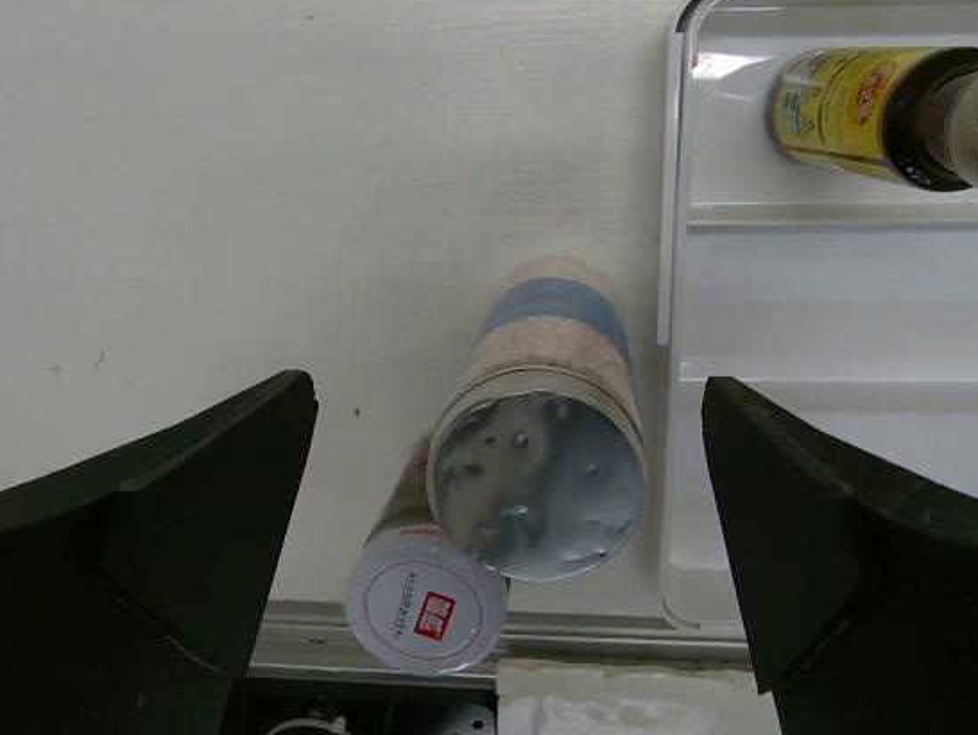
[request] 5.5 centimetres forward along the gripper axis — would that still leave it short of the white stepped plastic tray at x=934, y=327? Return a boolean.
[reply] True
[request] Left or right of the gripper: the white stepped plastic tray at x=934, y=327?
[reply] Right.
